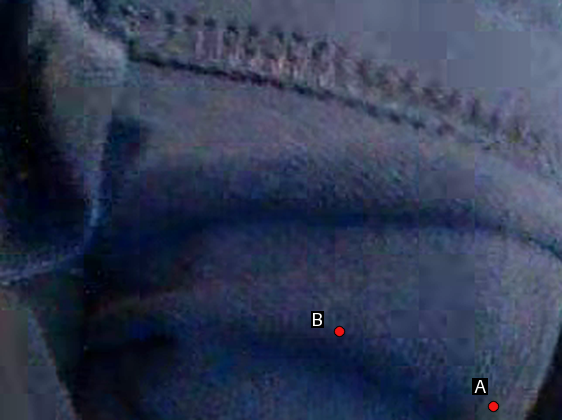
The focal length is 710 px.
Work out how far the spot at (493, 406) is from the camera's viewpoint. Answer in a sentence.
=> From where the picture was taken, the spot at (493, 406) is about 3.0 inches away.
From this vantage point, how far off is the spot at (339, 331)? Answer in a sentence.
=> Looking through the camera, the spot at (339, 331) is about 2.8 inches away.
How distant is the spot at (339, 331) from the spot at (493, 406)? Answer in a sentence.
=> The real-world distance between the spot at (493, 406) and the spot at (339, 331) is approximately 0.8 inches.
